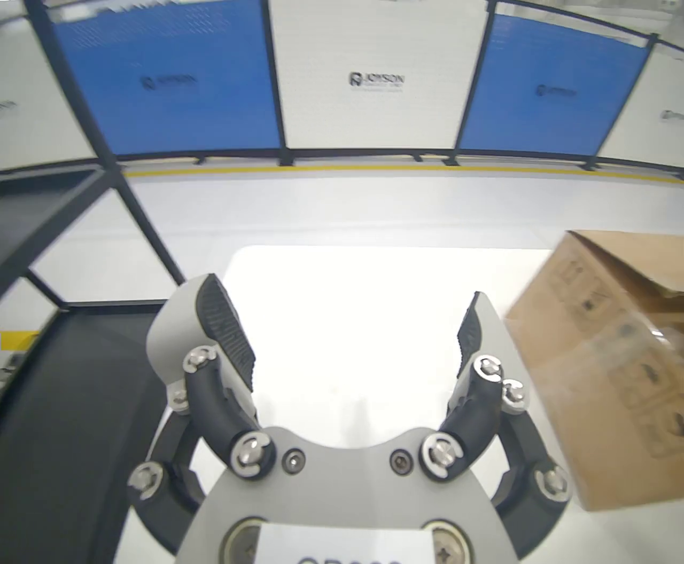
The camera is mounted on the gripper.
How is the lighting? Bright, with the tabletop overexposed
Can you see whether the box at pixel (603, 363) or the point at (272, 147) is farther from the camera? point at (272, 147)
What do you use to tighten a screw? A screwdriver
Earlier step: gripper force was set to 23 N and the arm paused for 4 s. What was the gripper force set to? 23 N
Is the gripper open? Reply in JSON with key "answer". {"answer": "yes"}
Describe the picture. A grey and black two-fingered gripper is open over a bare white table, with a cardboard box on the right, a black shelf unit on the left, and blue and white barrier panels behind.
Find the depth of the point at (380, 122). Report lengths in meters. A rough figure will do. Just the number. 2.1
